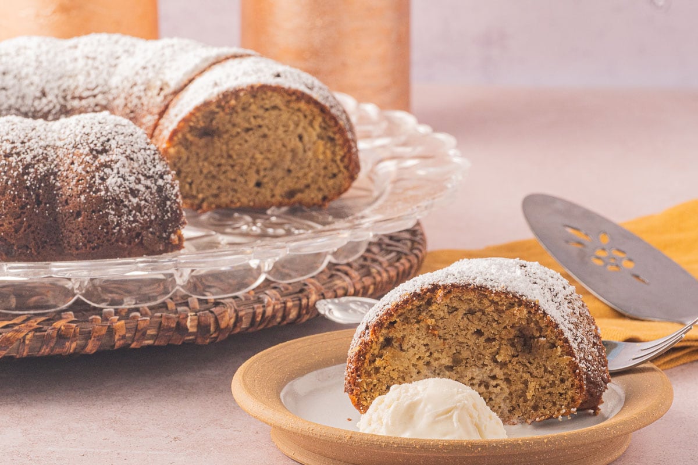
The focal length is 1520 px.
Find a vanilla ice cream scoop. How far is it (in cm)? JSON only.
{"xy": [432, 412], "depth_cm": 53.6}
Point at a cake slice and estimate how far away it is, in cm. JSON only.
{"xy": [485, 339], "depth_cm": 57.4}
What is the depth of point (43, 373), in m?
0.636
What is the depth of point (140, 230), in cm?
70.0
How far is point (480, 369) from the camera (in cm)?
57.7
